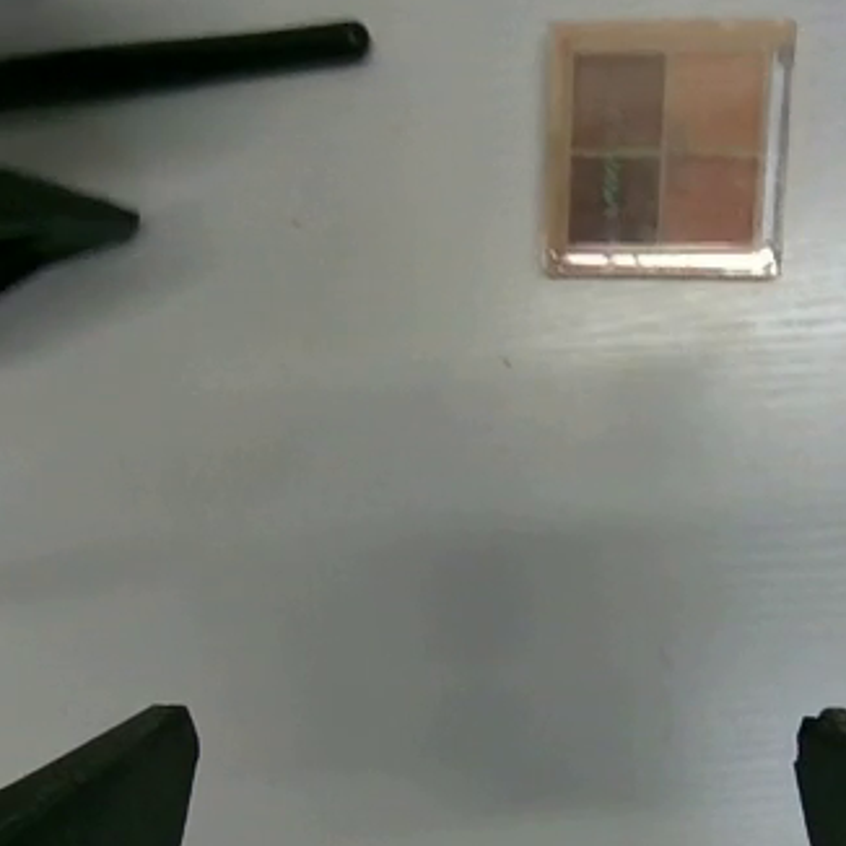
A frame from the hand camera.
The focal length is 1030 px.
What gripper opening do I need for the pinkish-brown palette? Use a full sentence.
From the image, the width of the pinkish-brown palette is estimated at 0.069m.
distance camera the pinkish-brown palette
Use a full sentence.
Seen from the camera, the pinkish-brown palette lies at a depth of 0.289m.
